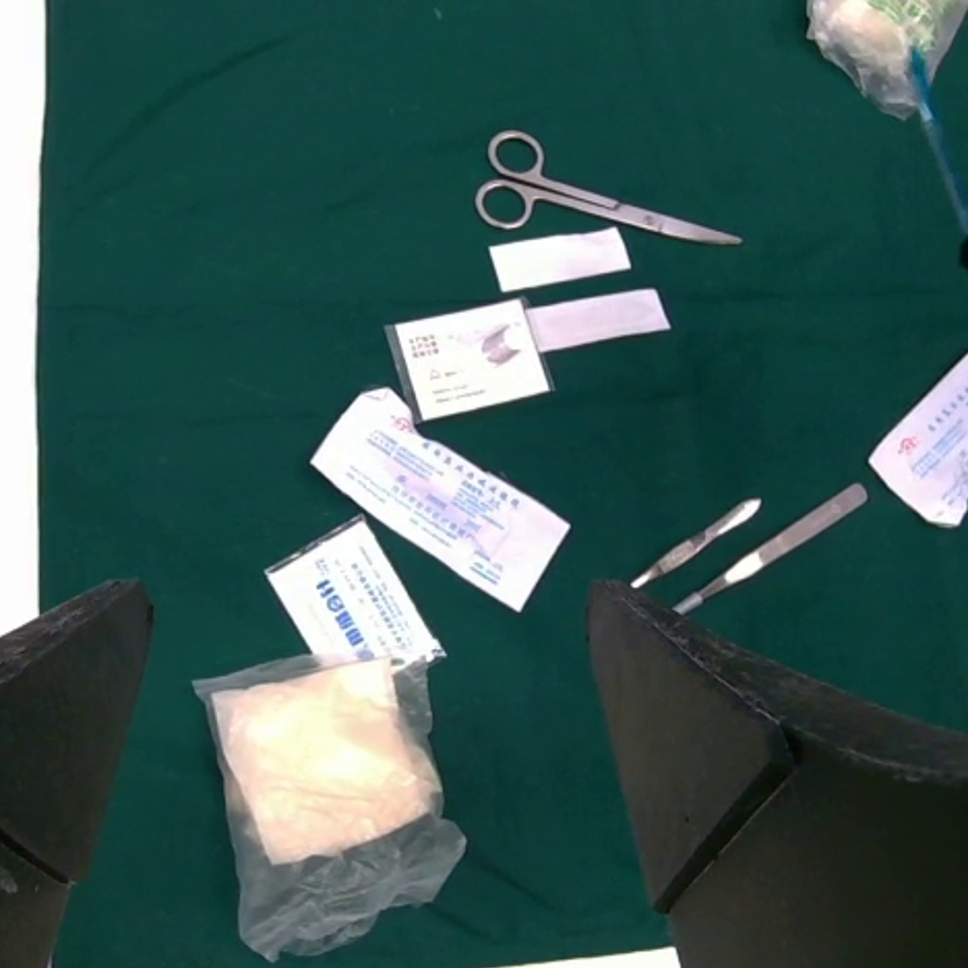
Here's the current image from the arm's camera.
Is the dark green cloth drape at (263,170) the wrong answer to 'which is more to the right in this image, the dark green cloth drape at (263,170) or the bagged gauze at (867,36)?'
Yes.
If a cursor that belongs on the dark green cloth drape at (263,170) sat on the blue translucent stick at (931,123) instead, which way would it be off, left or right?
Right.
